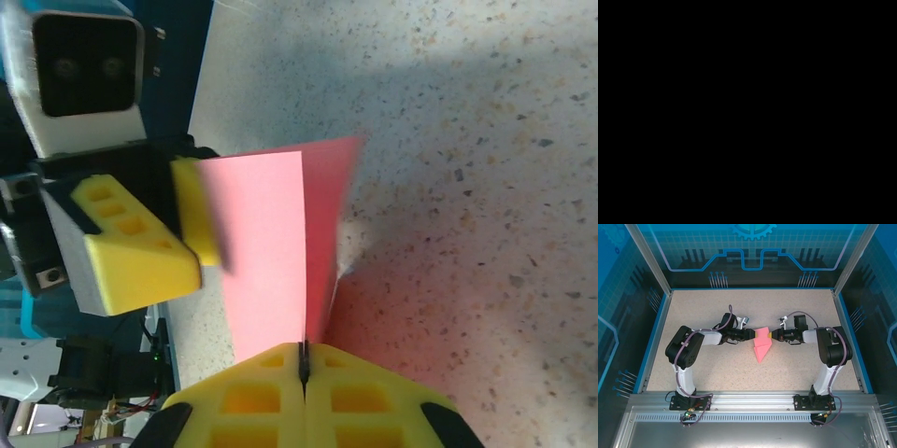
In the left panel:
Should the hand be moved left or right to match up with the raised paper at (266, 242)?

Left.

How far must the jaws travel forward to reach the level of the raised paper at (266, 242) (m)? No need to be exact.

0.05 metres.

